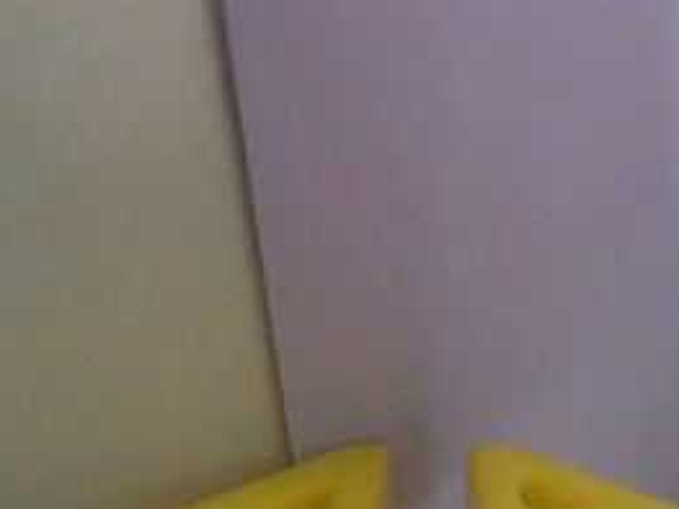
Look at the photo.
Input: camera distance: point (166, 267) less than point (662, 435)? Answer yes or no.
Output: Yes.
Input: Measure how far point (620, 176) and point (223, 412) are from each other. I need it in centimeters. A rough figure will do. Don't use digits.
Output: Five centimetres.
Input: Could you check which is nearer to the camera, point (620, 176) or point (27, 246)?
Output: Point (27, 246).
